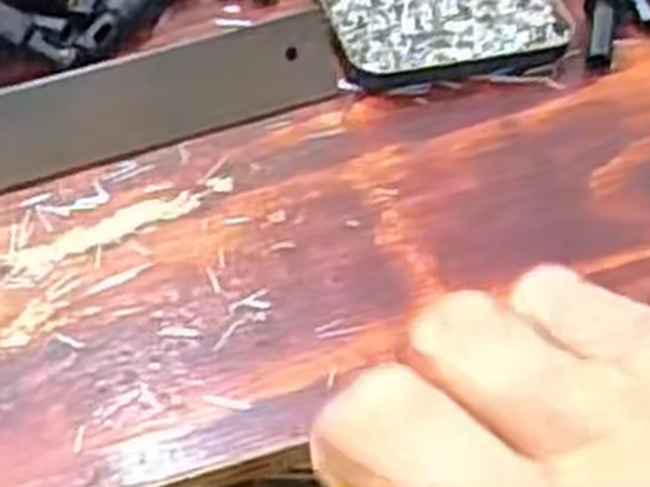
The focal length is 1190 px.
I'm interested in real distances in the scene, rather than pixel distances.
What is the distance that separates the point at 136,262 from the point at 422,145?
122 millimetres

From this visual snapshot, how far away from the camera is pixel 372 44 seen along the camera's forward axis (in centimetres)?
49.1

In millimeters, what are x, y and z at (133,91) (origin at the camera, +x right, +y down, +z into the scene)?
(-75, -59, 460)

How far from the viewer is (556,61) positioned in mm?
496

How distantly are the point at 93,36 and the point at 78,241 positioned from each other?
0.103m

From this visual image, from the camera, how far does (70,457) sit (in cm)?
37.2

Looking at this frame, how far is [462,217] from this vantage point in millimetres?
440

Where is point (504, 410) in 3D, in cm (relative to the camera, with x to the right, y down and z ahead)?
(2.8, 2.6, 18.4)

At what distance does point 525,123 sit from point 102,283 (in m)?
0.179

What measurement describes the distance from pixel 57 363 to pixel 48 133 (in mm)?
102

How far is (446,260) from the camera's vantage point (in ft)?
1.398

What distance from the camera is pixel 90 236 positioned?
43.0 cm

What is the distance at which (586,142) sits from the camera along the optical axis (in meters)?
0.467

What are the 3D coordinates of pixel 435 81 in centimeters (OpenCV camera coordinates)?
(4.5, -6.6, 48.7)

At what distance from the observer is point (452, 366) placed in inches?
7.50

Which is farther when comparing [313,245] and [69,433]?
[313,245]

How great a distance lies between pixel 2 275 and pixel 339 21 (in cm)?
17.8

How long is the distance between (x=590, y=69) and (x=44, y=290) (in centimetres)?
24.0

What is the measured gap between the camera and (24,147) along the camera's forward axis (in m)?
0.448
